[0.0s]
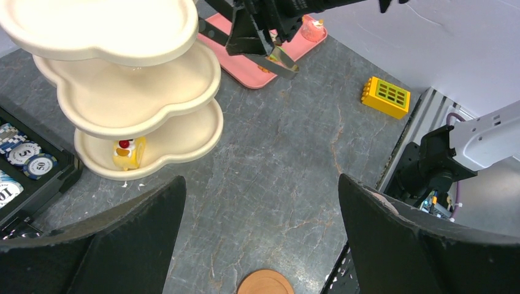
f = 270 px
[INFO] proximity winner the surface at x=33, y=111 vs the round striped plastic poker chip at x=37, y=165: The round striped plastic poker chip at x=37, y=165.
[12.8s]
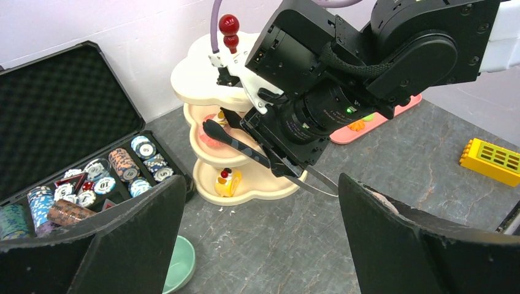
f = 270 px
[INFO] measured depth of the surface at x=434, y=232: 0.070 m.
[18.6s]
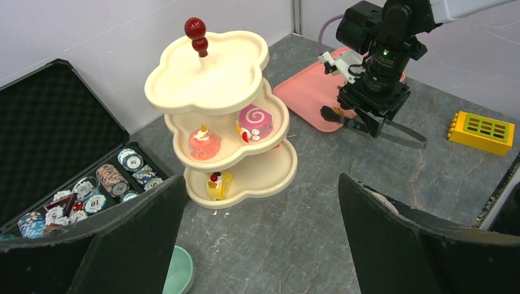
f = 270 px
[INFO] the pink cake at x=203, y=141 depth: 0.445 m.
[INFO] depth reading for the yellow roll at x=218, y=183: 0.512 m.
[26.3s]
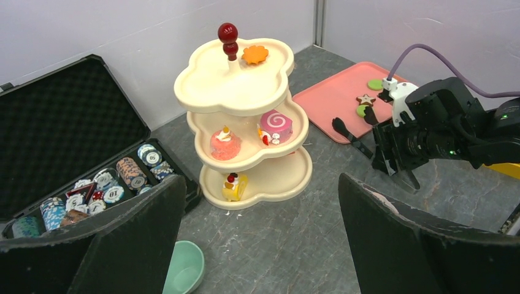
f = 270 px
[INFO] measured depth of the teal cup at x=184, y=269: 0.463 m.
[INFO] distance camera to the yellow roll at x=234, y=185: 0.522 m.
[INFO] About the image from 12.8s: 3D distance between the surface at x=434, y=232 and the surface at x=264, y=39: 0.175 m.
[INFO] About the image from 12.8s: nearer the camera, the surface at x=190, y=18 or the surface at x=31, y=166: The surface at x=31, y=166.
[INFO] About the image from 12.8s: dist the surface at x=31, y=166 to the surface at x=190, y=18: 0.477 m.
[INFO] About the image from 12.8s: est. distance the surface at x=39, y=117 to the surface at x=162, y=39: 0.312 m.
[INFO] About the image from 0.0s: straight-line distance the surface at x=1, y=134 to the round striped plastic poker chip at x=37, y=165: 0.068 m.
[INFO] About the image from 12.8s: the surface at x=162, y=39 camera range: 0.647 m.
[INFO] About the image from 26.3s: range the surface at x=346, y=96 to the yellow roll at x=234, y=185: 0.414 m.
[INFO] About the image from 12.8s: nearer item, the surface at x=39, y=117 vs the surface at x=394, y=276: The surface at x=394, y=276.
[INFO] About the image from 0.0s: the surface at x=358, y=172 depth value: 0.523 m.
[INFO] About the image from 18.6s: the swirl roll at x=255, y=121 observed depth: 0.450 m.
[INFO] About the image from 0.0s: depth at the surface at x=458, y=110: 0.665 m.
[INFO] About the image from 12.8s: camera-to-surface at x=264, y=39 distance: 0.203 m.
